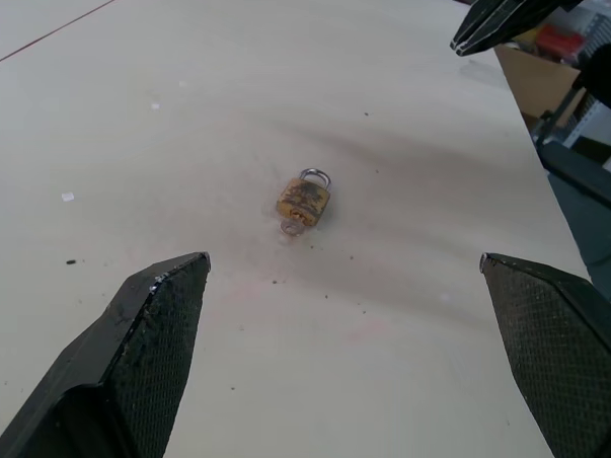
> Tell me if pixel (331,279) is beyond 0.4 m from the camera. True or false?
false
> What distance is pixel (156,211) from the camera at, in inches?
7.6 in
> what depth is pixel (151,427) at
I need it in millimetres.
67 mm
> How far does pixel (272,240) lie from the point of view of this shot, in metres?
0.195 m
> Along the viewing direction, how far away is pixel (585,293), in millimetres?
71 mm
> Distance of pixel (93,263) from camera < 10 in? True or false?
true
